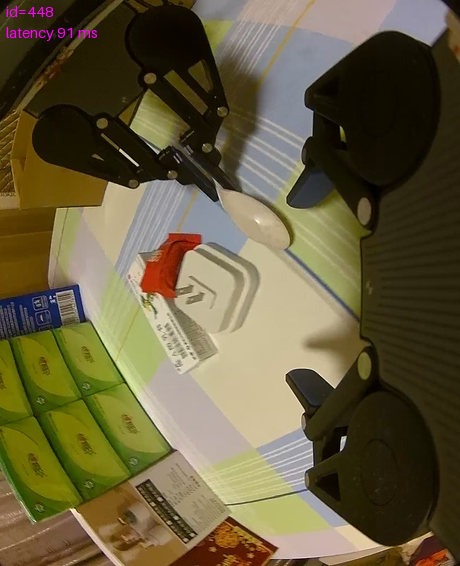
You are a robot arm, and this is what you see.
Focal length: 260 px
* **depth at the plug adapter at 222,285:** 0.194 metres.
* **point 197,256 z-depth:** 0.205 metres.
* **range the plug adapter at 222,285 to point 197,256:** 0.032 metres.
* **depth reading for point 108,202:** 0.331 metres.
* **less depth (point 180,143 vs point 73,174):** Point 180,143.
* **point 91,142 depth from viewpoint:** 0.136 metres.
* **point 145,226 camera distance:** 0.284 metres.
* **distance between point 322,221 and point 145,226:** 0.197 metres.
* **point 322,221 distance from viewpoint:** 0.167 metres.
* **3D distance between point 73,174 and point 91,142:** 0.184 metres.
